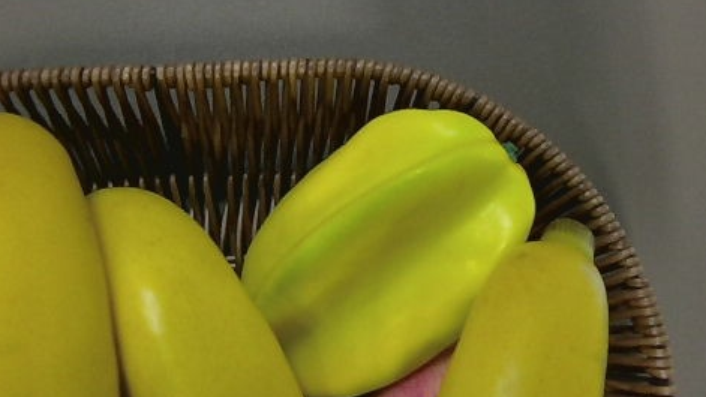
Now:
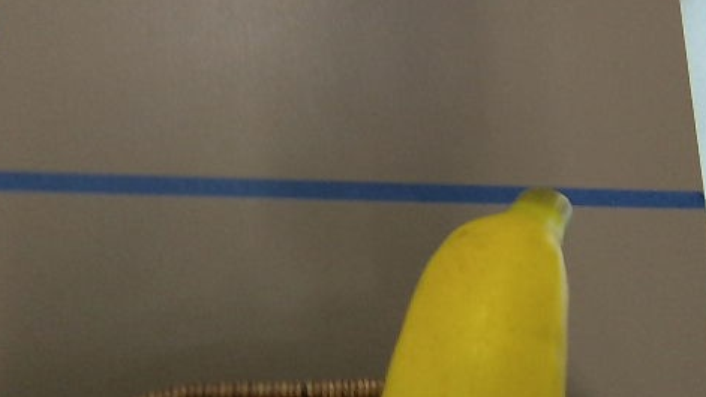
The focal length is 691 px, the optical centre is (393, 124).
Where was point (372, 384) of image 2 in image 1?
[244, 64]
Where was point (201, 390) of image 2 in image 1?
[17, 74]
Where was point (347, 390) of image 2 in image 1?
[210, 72]
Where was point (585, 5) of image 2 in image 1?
out of view
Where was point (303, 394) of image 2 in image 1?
[151, 78]
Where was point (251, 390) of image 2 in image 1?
[82, 73]
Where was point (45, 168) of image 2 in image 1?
out of view
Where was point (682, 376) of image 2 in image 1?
[681, 82]
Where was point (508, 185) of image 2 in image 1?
out of view
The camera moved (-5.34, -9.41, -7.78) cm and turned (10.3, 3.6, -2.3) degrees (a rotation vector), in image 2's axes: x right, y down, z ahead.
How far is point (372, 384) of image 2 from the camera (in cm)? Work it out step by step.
Same point in image 1: (244, 64)
Lens distortion: small
Corrected for the turn = (244, 64) rotated by (-10.3, -3.6, 2.3) degrees = (198, 182)
Shift in y = 182 - 384 = -202 px
Pixels from centre = 182 - 124 = 58 px
Depth = (focal length * move down - pixels from centre * move ahead) / shift = (691 * (-9.41) - 58 * (-7.78)) / (-202) = (-6502.31 - (-451.24)) / (-202) = -6051.07 / (-202) = 30.0 cm
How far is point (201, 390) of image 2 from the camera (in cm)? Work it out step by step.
Same point in image 1: (17, 74)
Lens distortion: small
Corrected for the turn = (17, 74) rotated by (-10.3, -3.6, 2.3) degrees = (-42, 182)
Shift in x = -42 - 201 = -243 px
Pixels from centre = -42 - 393 = -435 px
Depth = (focal length * move right - pixels from centre * move ahead) / shift = (691 * (-5.34) - (-435) * (-7.78)) / (-243) = (-3689.94 - 3384.3) / (-243) = -7074.24 / (-243) = 29.1 cm
